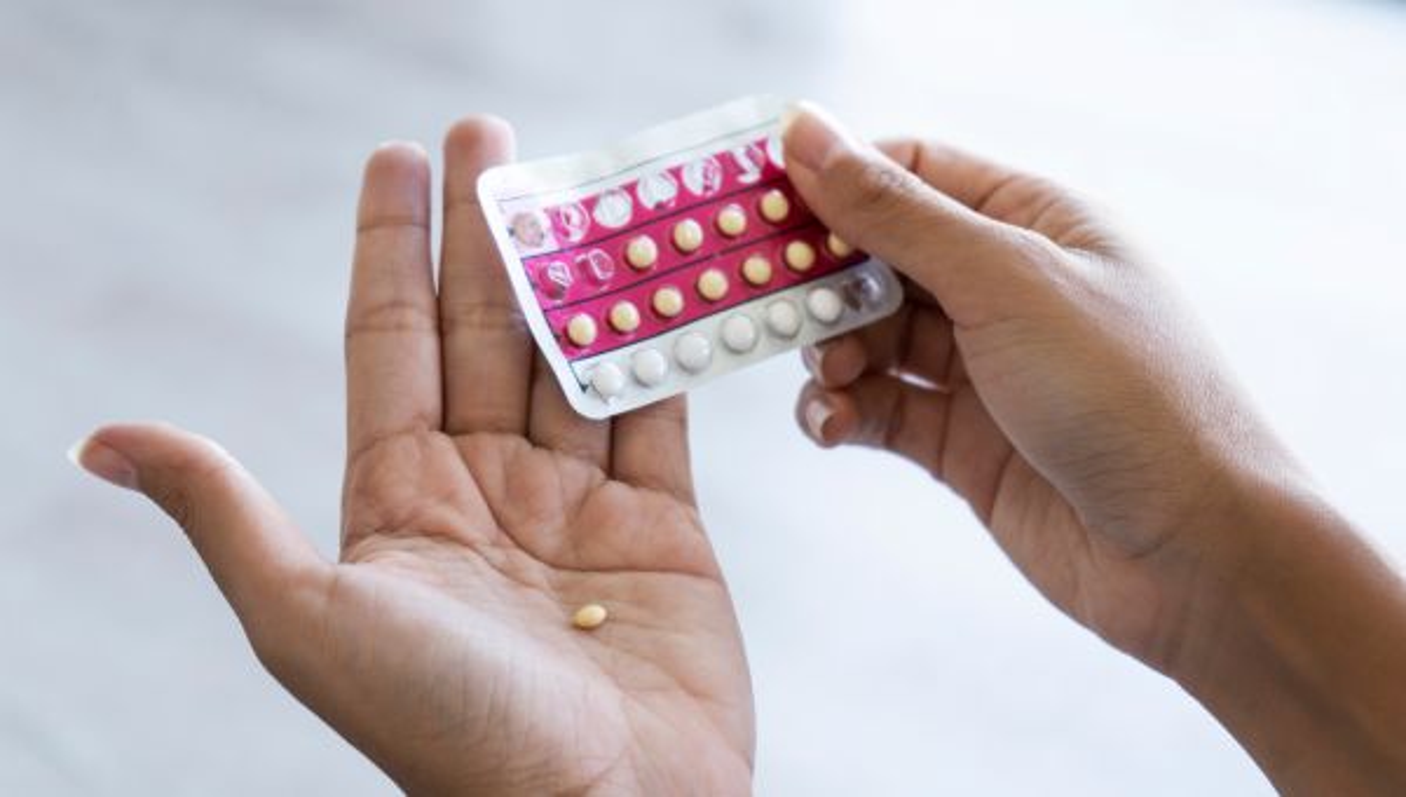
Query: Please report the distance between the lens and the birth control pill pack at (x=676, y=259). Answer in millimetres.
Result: 513 millimetres
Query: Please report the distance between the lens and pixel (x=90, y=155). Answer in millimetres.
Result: 619 millimetres
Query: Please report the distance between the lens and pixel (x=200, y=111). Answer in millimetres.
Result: 634 millimetres
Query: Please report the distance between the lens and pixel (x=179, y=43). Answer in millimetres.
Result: 652 millimetres
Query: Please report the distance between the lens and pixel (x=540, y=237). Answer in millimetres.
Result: 503 millimetres
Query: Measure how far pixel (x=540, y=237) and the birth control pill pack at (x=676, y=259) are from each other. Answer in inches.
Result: 1.3 inches
